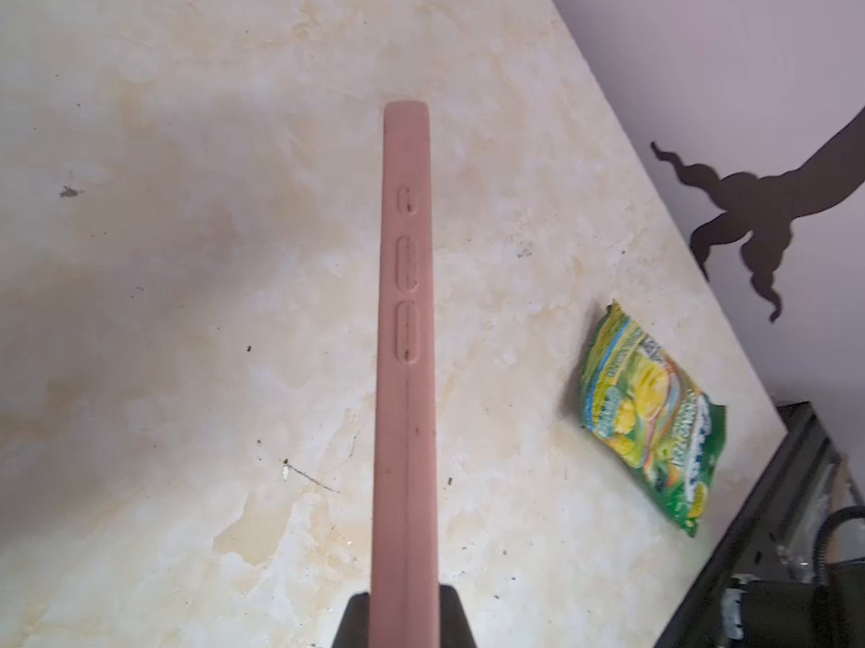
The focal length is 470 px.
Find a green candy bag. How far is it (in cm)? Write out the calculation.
Pixel: (649, 413)
Edge pixels: (586, 355), (712, 476)
Span in pixels = √((712 − 586)² + (476 − 355)²) = 175 px
Actual span ≈ 15.1 cm
Distance = focal length × actual span / span in pixels = 470 × 15.1 / 175 = 40.6 cm
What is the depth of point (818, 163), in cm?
49.8
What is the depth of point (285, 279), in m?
0.293
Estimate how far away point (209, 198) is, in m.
0.285
